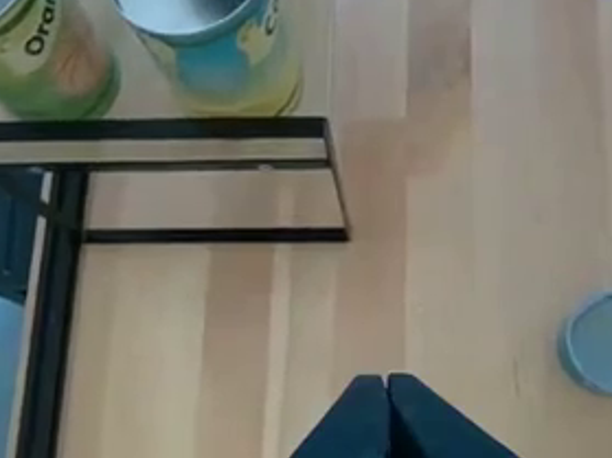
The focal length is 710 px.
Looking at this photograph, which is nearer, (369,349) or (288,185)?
(369,349)

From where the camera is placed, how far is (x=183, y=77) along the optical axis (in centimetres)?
32.1

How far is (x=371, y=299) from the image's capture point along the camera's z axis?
494mm

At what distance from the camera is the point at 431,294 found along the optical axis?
0.489 metres

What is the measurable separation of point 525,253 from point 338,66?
199 mm

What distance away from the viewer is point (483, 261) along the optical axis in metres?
0.492

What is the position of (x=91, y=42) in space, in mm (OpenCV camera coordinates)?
(-109, -94, 369)

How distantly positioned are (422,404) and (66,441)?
1.497ft

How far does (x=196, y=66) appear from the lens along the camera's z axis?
31.1 cm

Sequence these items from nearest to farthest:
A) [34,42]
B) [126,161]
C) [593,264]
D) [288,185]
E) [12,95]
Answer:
[34,42] < [12,95] < [126,161] < [593,264] < [288,185]

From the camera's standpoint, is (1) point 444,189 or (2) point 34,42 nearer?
(2) point 34,42

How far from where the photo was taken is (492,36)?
544 mm

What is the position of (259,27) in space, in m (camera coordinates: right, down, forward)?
(-0.020, -0.085, 0.309)

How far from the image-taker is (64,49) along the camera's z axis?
13.60 inches

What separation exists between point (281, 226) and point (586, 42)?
0.866ft

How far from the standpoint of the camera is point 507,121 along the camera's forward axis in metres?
0.522

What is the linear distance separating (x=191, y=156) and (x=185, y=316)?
0.558 feet

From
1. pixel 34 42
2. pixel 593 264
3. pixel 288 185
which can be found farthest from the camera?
pixel 288 185

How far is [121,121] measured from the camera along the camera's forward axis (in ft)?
1.194

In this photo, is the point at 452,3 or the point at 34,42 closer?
the point at 34,42

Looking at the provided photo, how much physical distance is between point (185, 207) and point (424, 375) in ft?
0.702

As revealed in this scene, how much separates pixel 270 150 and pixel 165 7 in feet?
0.285

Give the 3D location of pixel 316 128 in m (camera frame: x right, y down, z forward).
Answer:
(0.005, -0.047, 0.343)
